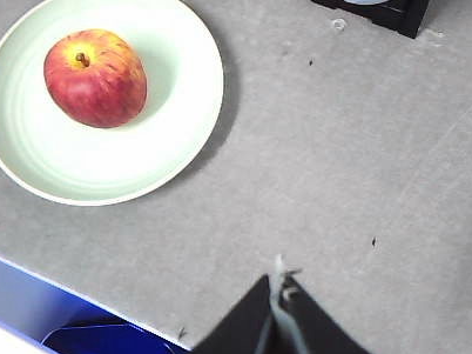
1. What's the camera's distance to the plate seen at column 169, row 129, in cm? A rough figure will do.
44 centimeters
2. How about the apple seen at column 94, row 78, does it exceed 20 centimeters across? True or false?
false
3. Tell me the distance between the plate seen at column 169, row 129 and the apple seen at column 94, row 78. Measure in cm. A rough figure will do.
8 centimeters
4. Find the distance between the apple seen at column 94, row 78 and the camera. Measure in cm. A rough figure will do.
38 centimeters
